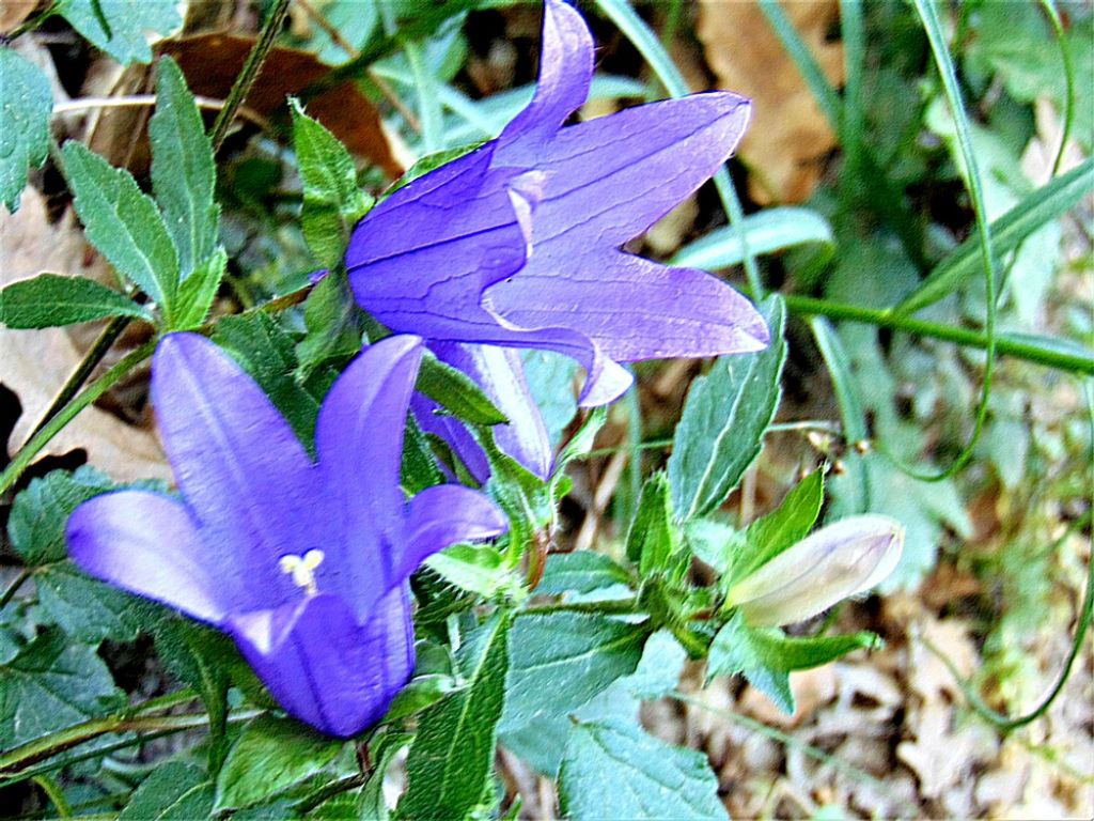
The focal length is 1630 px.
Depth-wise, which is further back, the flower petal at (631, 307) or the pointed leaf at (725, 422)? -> pointed leaf
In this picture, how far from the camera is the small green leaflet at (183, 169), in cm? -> 17
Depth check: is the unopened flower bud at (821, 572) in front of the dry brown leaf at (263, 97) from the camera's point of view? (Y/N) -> Y.
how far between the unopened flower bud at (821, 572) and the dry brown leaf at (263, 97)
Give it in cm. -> 12
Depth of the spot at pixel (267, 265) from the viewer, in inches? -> 9
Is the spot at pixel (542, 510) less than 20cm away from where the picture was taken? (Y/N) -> Y.
